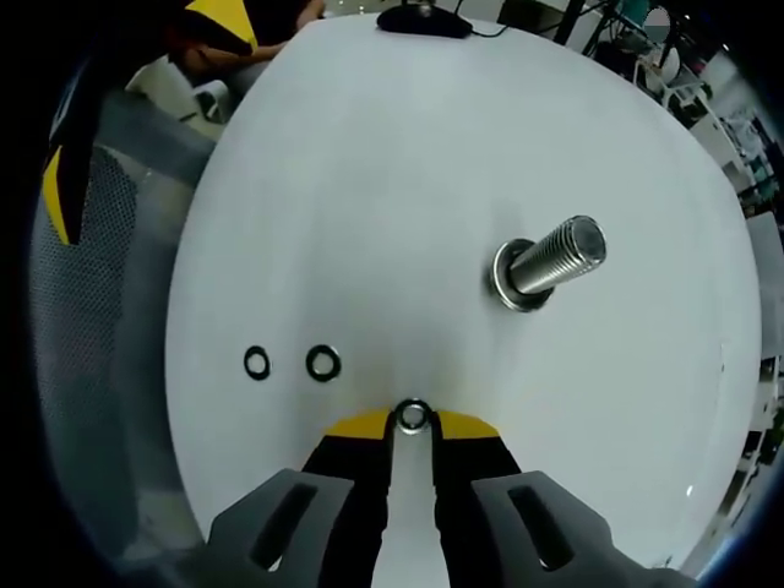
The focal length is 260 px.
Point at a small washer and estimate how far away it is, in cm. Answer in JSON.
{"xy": [322, 349], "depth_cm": 12.8}
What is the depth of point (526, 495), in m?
0.048
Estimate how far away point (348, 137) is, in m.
0.148
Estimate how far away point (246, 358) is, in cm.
12.7
